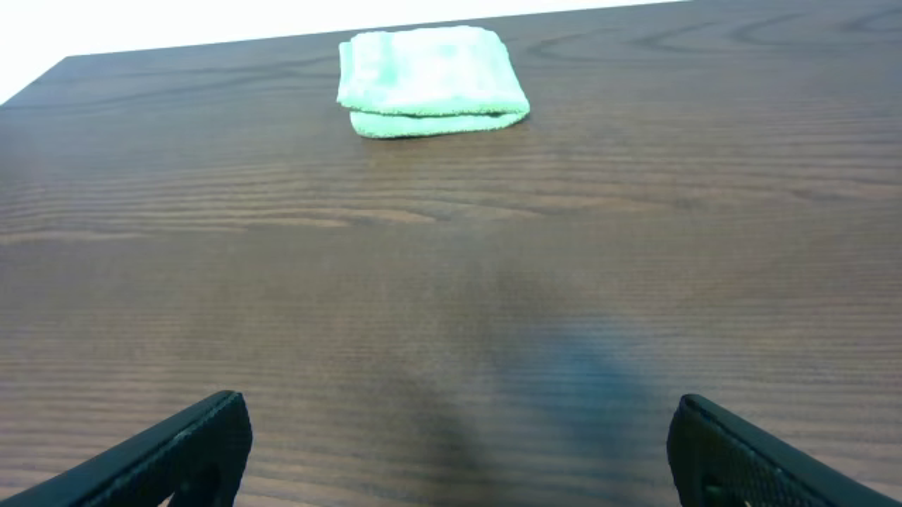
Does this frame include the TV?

No

